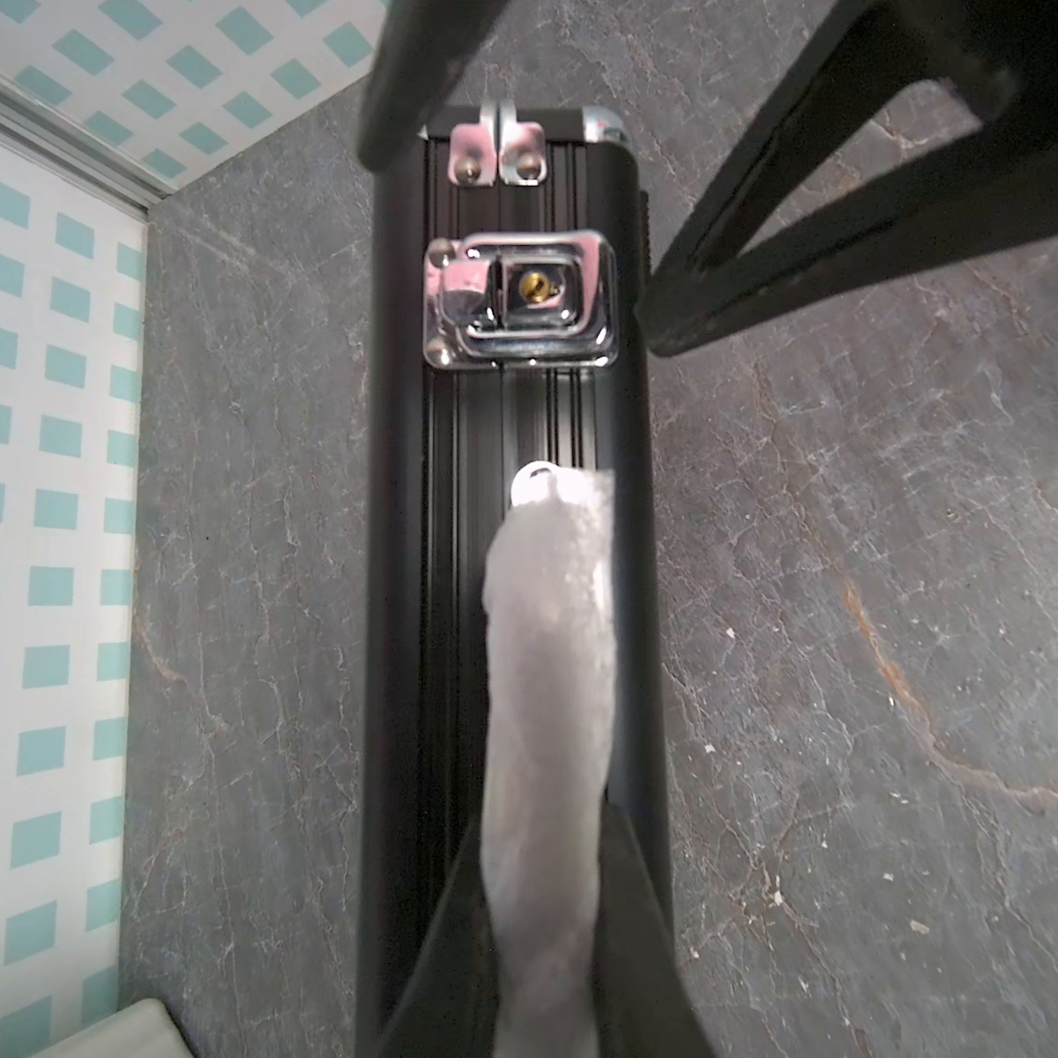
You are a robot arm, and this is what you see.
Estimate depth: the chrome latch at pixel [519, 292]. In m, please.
0.125 m

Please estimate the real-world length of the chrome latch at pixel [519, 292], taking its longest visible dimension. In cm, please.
4.0 cm

